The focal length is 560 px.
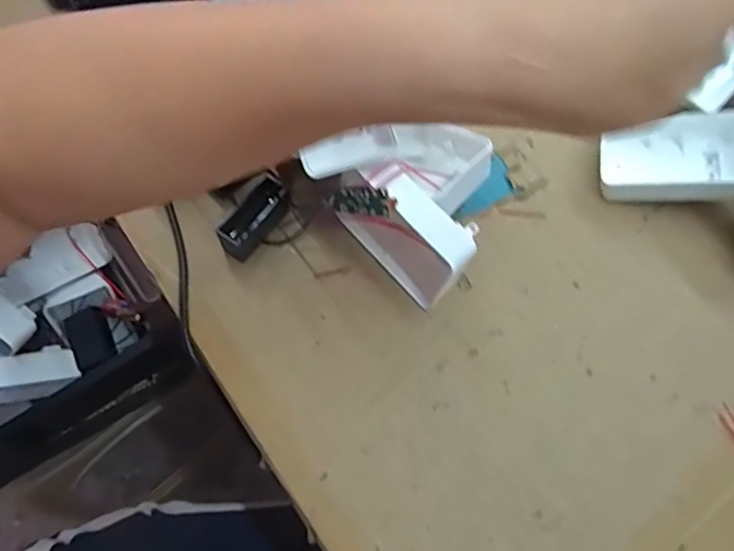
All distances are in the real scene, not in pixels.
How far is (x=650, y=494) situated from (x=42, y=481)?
619 millimetres

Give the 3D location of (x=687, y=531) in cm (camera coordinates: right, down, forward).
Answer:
(17.6, 14.0, 30.1)

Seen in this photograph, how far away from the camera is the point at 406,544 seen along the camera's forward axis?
297 mm

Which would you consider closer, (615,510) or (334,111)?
(334,111)

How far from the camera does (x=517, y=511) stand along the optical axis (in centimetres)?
30.4

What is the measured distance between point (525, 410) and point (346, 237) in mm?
152

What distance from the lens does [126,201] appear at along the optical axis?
222 mm

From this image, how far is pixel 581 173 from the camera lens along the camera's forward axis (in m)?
0.39

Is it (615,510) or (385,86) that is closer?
(385,86)

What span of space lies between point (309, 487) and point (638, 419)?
194 millimetres

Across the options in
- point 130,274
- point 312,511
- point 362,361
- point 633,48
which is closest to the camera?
point 633,48

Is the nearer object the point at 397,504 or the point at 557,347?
the point at 397,504

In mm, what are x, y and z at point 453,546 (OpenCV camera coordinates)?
(46, 143, 296)

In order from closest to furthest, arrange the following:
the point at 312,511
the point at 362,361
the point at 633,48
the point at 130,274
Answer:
1. the point at 633,48
2. the point at 312,511
3. the point at 362,361
4. the point at 130,274

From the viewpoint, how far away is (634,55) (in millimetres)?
168

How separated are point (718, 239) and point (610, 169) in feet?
0.28

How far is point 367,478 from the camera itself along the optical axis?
0.31 meters

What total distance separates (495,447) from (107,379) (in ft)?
1.19

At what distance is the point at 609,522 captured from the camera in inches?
11.92

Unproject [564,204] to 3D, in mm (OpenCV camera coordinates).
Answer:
(138, -50, 379)

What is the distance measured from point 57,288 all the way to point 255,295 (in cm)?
25.3

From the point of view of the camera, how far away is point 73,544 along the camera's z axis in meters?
0.46

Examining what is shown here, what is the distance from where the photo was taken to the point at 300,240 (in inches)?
14.19
